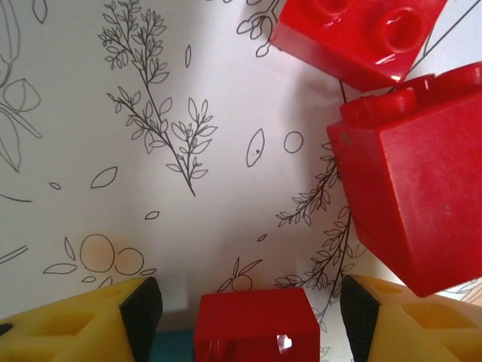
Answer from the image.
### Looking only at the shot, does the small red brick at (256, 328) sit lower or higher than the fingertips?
Lower

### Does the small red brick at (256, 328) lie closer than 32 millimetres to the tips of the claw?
Yes

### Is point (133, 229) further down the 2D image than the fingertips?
No

